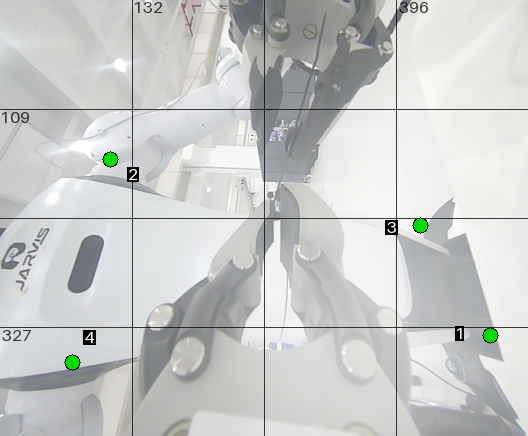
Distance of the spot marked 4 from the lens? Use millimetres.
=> 299 millimetres
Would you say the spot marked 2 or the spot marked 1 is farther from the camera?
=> the spot marked 1
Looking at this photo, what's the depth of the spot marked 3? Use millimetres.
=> 1411 millimetres
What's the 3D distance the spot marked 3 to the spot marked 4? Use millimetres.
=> 1683 millimetres
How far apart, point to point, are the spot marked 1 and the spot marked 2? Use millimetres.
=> 877 millimetres
